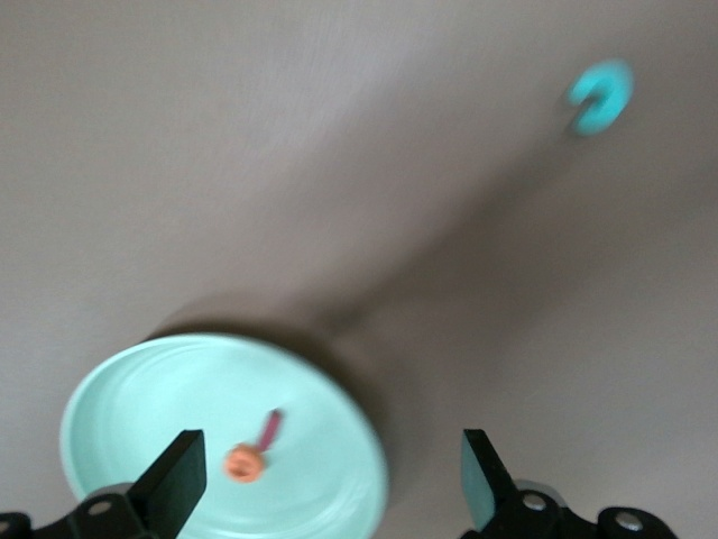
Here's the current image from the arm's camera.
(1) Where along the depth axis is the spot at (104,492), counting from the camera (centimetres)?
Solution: The spot at (104,492) sits about 10.7 centimetres away.
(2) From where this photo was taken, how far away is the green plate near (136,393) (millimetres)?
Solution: Approximately 267 millimetres.
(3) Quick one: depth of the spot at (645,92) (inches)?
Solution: About 7.9 inches.
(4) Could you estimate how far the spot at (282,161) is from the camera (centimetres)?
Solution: It's 22.1 centimetres away.
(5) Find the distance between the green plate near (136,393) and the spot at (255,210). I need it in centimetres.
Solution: That's roughly 14.0 centimetres.
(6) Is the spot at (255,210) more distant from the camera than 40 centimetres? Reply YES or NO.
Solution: NO
